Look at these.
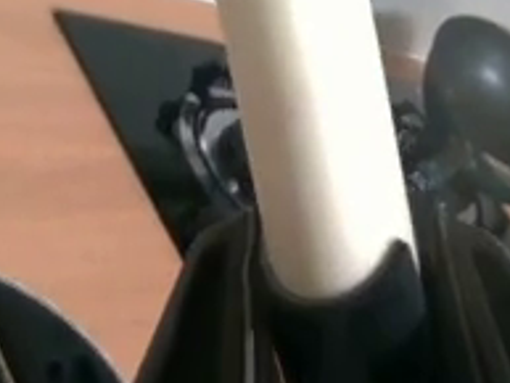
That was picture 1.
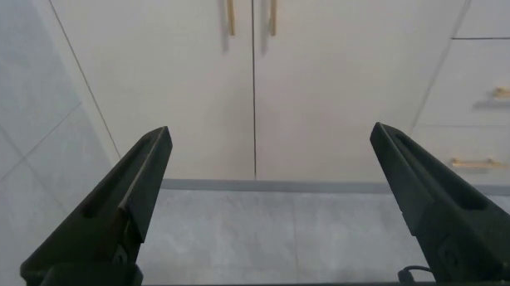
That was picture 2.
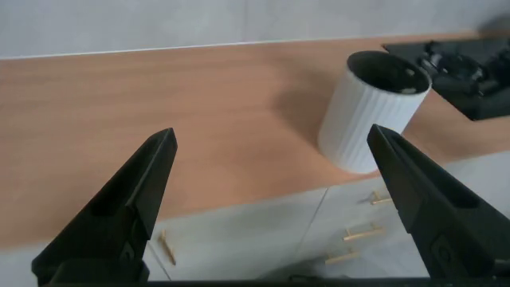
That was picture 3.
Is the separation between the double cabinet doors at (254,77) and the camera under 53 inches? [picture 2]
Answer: yes
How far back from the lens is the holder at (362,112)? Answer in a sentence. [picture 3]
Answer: The holder at (362,112) appears at a camera distance of 16.8 inches.
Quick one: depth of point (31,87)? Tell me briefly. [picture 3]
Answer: Point (31,87) is at a depth of 25.1 inches.
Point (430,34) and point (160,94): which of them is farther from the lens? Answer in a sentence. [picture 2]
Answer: Checking point (430,34) against point (160,94), the farther from the camera turns out to be point (160,94).
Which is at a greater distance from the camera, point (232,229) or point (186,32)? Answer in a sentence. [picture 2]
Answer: Seen from the camera, of point (232,229) and point (186,32) the further one is point (232,229).
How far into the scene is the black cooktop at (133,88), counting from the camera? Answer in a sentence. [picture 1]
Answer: The camera depth at the black cooktop at (133,88) is 31.1 inches.
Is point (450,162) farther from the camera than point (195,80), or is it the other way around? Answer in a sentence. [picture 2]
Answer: When point (450,162) and point (195,80) are compared by camera distance, the farther is point (450,162).
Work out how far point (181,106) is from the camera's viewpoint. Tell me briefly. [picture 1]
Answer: Point (181,106) sits 31.6 inches from the camera.
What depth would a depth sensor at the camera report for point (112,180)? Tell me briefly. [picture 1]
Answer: Point (112,180) is at a depth of 27.1 inches.
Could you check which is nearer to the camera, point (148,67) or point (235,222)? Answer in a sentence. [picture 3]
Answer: Between point (148,67) and point (235,222), the one that comes first in depth is point (235,222).
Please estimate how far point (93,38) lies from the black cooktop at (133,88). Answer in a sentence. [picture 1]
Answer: The actual distance between point (93,38) and the black cooktop at (133,88) is close to 2.2 inches.
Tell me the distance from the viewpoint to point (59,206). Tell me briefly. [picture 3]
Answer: Point (59,206) has a depth from the camera of 17.1 inches.
